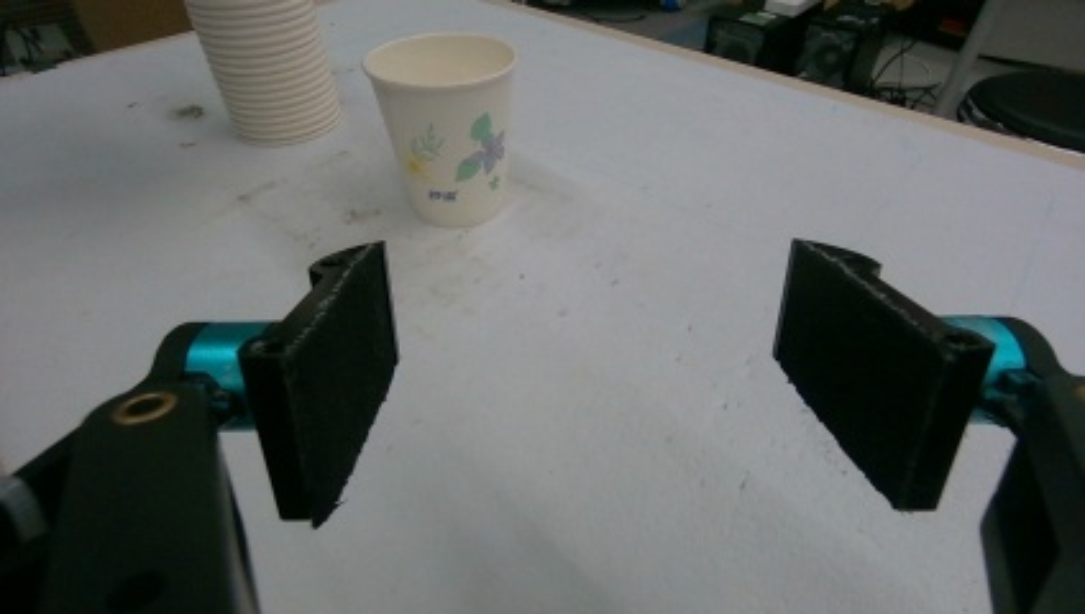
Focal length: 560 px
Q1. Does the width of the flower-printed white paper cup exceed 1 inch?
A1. Yep

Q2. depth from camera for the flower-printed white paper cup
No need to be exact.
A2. 10 inches

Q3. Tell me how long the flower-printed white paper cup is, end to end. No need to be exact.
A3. 4 inches

